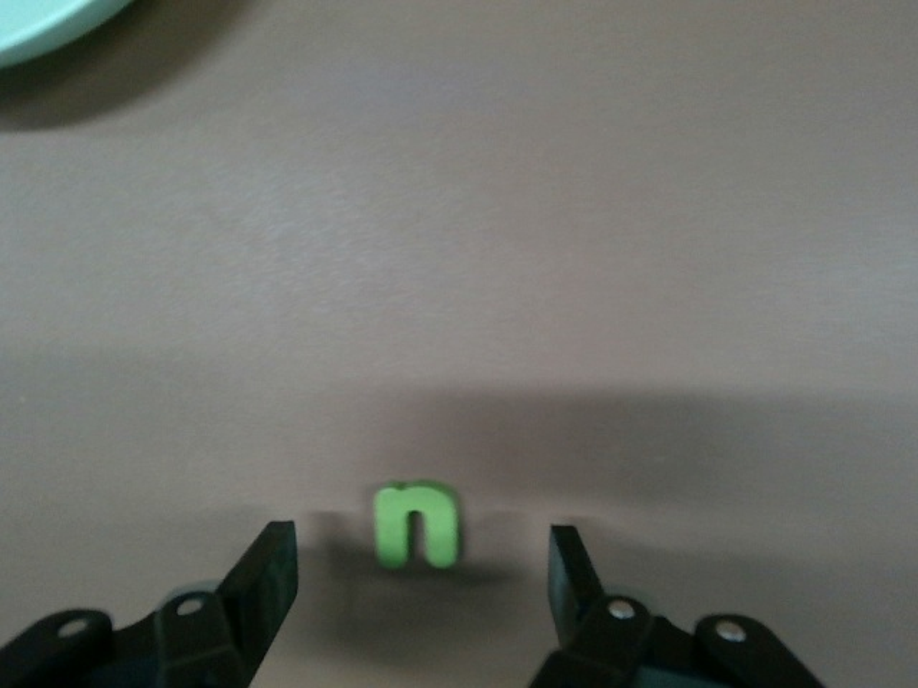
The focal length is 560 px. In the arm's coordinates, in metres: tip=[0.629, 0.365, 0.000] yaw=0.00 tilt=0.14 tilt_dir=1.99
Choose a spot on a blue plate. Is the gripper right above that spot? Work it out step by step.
Blue plate: pixel (36, 27)
Spot straight below the gripper: (426, 548)
Error right in the picture ≈ -0.099 m
Error up in the picture ≈ 0.145 m
Picture right, in the arm's axes = (cos(yaw), sin(yaw)) = (cos(0.00), sin(0.00)) = (1.000, 0.000)
Picture up, in the arm's axes = (-sin(yaw), cos(yaw)) = (0.000, 1.000)
Move = error right × picture right + error up × picture up = -0.099 × (1.000, 0.000) + 0.145 × (0.000, 1.000) = (-0.099, 0.145) m
New position = tip + move = (0.629, 0.365) + (-0.099, 0.145) = (0.530, 0.510) m
Distance to move = √((-0.099)² + 0.145²) = 0.176 m
Lined up (within 0.02 m)? 0.176 ≥ 0.02, so no
